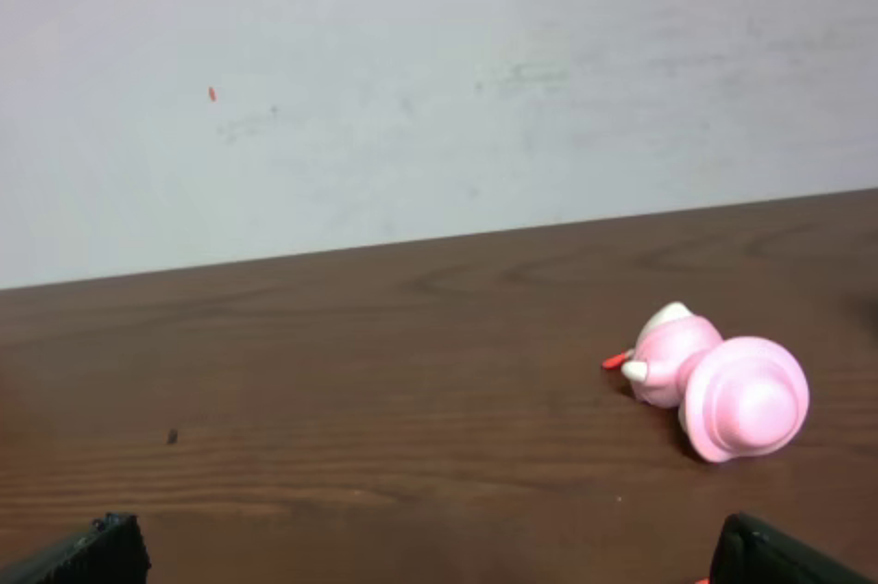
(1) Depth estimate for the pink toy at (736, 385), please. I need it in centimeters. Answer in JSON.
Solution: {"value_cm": 29.3}
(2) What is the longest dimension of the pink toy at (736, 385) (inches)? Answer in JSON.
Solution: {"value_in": 3.8}
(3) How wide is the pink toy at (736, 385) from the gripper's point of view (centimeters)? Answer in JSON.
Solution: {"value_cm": 5.4}
